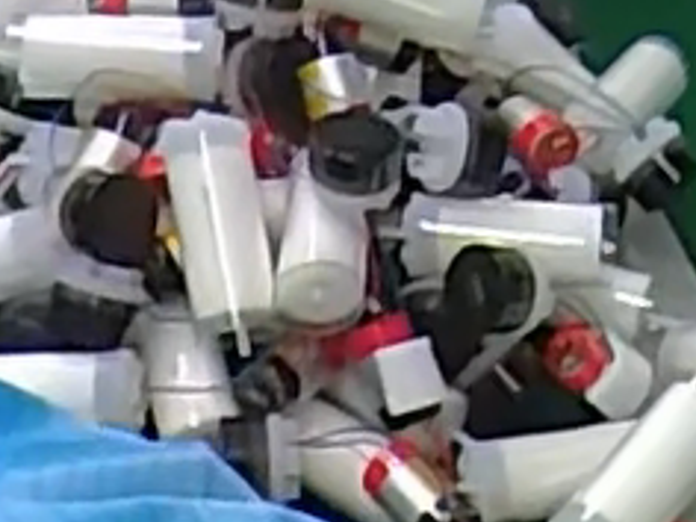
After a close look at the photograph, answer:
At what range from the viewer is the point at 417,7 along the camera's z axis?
17.81 inches

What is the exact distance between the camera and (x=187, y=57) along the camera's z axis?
43.1 cm

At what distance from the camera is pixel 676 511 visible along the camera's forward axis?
0.389 metres

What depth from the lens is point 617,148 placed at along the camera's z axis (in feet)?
1.503

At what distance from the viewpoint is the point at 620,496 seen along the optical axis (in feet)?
1.258

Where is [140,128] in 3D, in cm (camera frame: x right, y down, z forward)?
(-5.1, -3.3, 43.0)

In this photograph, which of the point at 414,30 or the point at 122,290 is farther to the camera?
the point at 414,30

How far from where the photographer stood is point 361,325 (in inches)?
15.96

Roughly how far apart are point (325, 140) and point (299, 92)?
0.024 m

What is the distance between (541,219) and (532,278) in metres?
0.024

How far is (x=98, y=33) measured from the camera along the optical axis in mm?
440

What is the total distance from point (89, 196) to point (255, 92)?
2.33 inches

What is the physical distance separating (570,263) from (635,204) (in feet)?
0.203

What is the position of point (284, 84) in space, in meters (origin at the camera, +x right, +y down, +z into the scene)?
(-0.016, -0.044, 0.437)

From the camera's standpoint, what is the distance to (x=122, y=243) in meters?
0.410

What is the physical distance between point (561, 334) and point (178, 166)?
10.2 centimetres

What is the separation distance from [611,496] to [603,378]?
49mm

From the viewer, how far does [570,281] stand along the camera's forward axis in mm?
425

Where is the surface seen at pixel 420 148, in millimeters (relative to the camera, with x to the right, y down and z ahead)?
(17, -27, 418)
